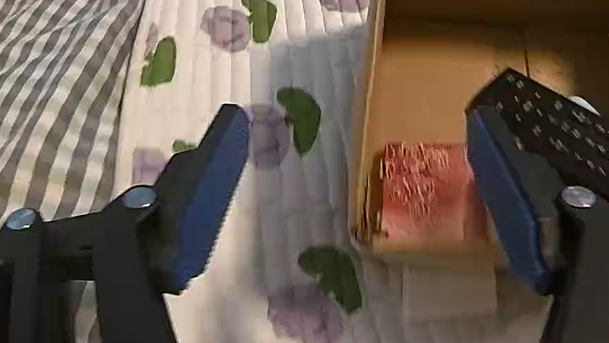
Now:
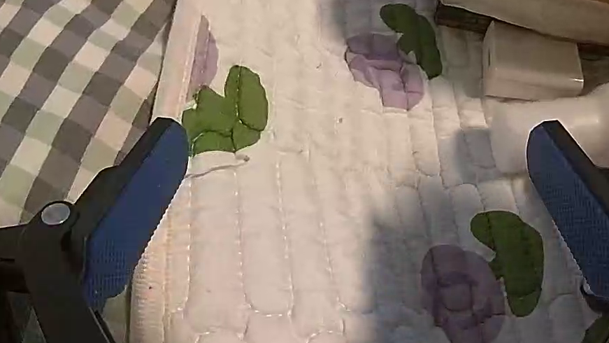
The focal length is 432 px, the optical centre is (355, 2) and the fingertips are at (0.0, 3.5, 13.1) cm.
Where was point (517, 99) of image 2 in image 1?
[434, 329]
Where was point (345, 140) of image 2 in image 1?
out of view
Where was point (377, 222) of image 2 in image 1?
out of view
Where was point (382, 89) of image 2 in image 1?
[304, 337]
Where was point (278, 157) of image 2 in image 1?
out of view
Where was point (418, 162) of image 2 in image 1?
out of view
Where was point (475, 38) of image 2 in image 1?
[394, 265]
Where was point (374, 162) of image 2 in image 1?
out of view
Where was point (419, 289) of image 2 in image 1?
out of view
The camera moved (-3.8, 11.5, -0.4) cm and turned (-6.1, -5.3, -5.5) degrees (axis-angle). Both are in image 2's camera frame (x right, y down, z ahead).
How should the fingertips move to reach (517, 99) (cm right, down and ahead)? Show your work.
Match in image 1: (434, 329)
Lens distortion: too large to triangulate
Depth by eye ≈ 21.4 cm
Right of the camera ≈ 8.6 cm
Down from the camera ≈ 5.2 cm
From the fingertips = (right, down, depth) − fingertips = (8.6, 5.2, 21.4) − (0.0, 3.5, 13.1) = (8.6, 1.7, 8.3) cm
Is that point where the fingertips would close? no
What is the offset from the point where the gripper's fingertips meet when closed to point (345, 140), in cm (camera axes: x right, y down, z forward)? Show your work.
Match in image 1: out of view, so can't triangulate
Depth by eye ≈ 16.8 cm
Right of the camera ≈ -0.4 cm
Down from the camera ≈ 5.6 cm
From the fingertips = (right, down, depth) − fingertips = (-0.4, 5.6, 16.8) − (0.0, 3.5, 13.1) = (-0.4, 2.1, 3.7) cm
Is that point where the fingertips would close? no
